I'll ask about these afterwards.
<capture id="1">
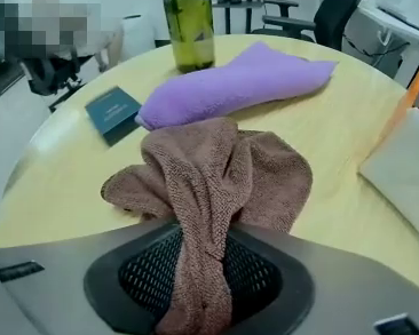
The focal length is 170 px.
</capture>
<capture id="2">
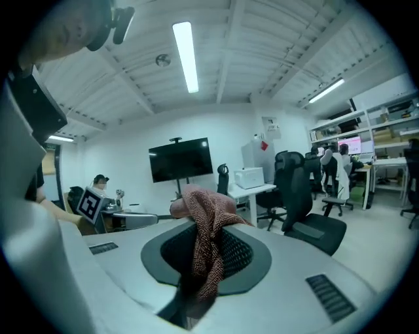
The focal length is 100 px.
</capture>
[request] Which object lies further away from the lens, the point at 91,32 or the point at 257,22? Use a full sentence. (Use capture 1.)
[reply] For the point at 91,32 versus the point at 257,22, the deeper object is the point at 257,22.
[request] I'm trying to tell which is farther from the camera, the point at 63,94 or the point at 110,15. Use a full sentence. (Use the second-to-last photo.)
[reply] Between the point at 63,94 and the point at 110,15, the object deeper in the scene is the point at 110,15.
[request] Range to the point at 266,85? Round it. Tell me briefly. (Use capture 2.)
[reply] The point at 266,85 is at a depth of 2.5 m.
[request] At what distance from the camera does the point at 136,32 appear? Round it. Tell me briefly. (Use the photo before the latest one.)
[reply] The point at 136,32 is at a depth of 1.8 m.
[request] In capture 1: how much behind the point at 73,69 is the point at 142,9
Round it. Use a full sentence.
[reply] The depth of the point at 142,9 exceeds that of the point at 73,69 by 0.6 m.
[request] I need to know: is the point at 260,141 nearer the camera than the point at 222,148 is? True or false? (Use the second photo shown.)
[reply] True.
